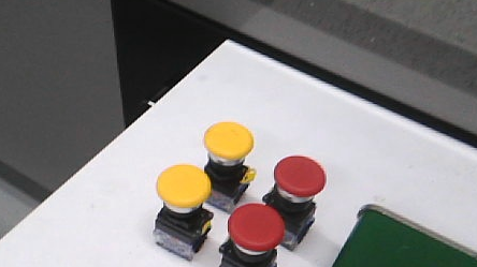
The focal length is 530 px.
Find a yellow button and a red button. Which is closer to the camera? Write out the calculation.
Yellow button: at (229, 142), depth: about 39.1 cm
Red button: at (256, 224), depth: about 34.6 cm
Comparison: 34.6 < 39.1
Answer: red button
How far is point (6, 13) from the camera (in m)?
0.814
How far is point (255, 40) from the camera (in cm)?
58.9
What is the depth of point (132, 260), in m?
0.407
